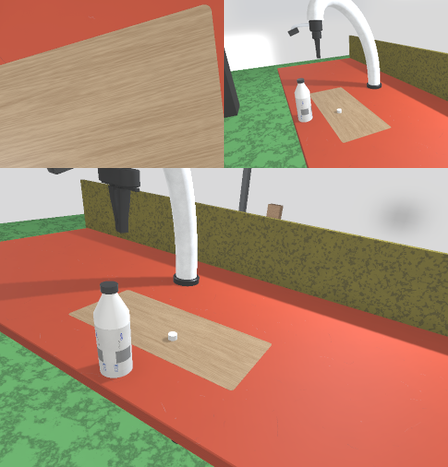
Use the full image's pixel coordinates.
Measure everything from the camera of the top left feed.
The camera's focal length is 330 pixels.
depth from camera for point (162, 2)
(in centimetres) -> 35.8 centimetres
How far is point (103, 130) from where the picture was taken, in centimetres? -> 38.5 centimetres
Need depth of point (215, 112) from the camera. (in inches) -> 15.8 inches
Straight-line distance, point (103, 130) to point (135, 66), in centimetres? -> 8.1 centimetres
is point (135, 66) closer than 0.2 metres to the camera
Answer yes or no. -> no
